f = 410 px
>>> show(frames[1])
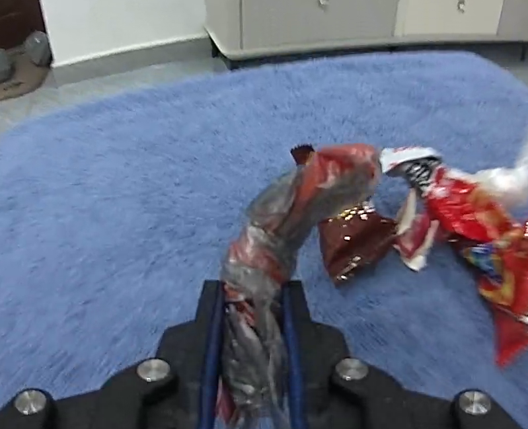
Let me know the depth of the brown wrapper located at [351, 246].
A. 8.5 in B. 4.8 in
A
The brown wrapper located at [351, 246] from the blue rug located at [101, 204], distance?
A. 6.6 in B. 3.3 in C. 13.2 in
A
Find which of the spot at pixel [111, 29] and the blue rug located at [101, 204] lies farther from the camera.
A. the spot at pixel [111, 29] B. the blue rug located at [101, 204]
A
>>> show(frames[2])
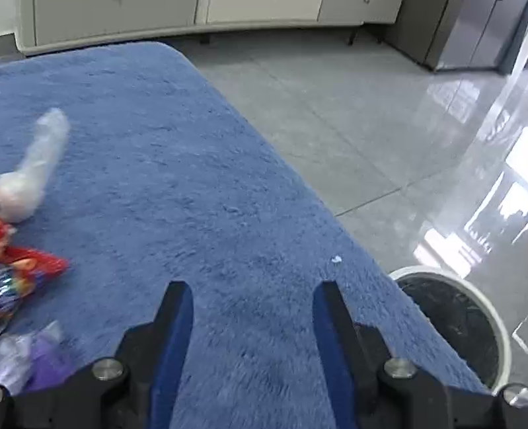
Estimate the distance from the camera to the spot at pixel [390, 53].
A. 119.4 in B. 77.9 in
B
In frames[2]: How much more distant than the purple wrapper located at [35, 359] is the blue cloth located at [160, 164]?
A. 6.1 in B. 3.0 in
A
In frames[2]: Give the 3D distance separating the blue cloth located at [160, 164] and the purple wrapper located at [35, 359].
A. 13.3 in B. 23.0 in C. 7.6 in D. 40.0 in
C
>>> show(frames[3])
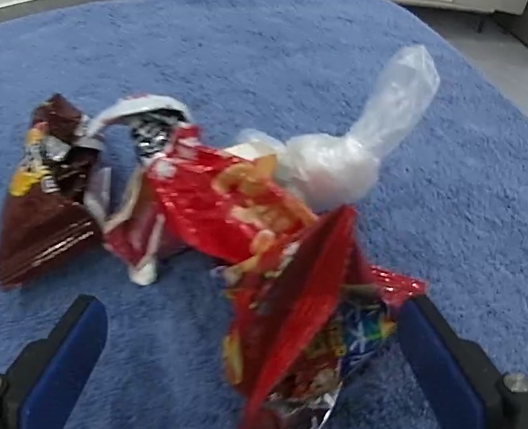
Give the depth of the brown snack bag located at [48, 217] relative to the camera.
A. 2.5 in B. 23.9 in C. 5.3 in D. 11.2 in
C
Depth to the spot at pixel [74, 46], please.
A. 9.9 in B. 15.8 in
A
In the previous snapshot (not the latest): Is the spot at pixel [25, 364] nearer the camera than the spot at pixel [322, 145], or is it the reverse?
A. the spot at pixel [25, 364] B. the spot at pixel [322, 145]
A
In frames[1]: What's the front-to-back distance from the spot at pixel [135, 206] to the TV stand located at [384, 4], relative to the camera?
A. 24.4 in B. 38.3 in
B
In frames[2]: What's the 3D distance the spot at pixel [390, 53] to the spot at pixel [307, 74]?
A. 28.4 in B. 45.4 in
A
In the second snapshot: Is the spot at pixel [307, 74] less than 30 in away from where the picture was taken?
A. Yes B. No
B
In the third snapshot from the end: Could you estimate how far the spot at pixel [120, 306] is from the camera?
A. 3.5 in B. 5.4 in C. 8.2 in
C
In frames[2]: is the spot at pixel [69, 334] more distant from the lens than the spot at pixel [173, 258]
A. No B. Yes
A
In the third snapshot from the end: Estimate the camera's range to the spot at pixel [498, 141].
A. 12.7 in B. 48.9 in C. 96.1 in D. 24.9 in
A
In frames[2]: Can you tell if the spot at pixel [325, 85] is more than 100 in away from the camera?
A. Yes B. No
B
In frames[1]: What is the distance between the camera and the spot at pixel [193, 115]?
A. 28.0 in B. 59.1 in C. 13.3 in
C
